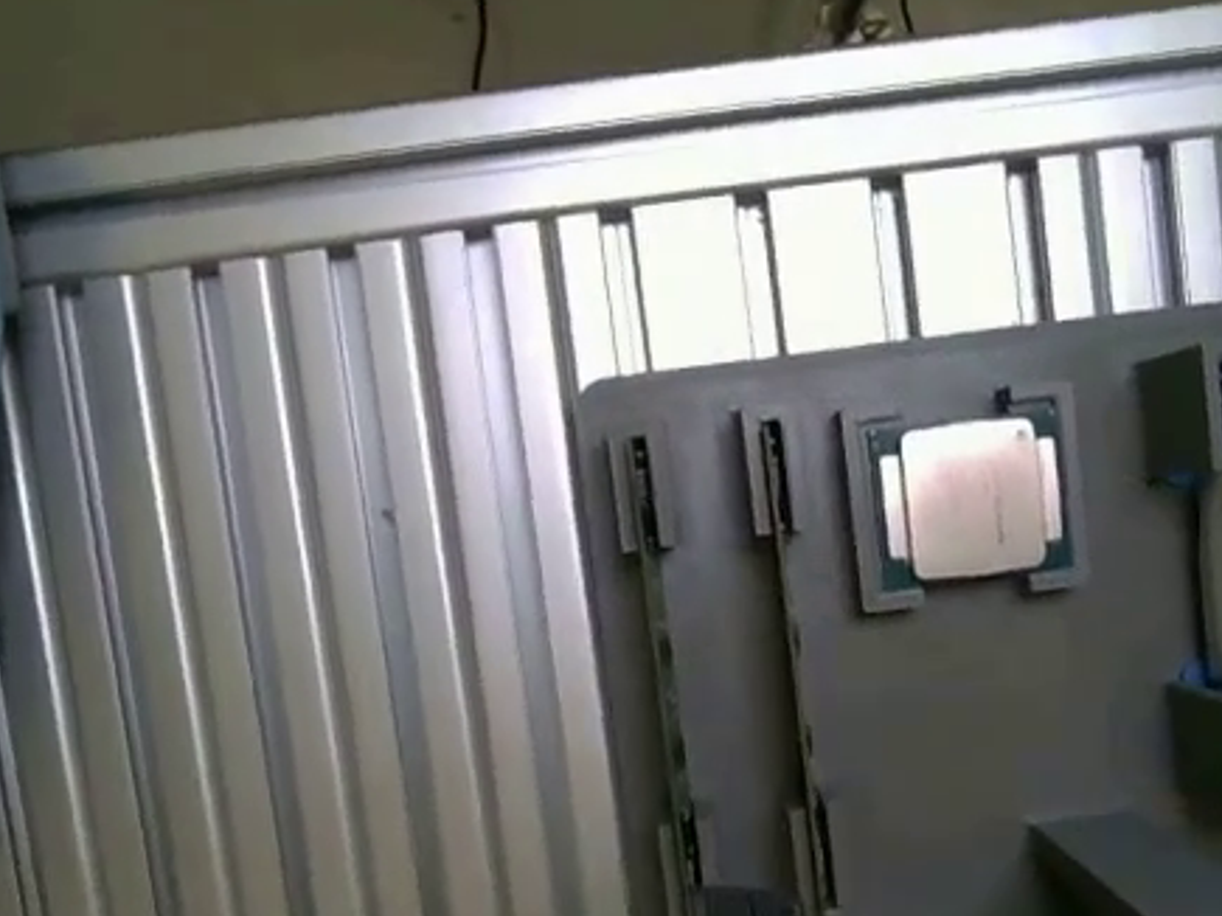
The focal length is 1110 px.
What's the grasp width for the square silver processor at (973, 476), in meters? 0.039 meters.
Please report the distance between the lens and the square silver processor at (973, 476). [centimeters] 30.3 centimeters.
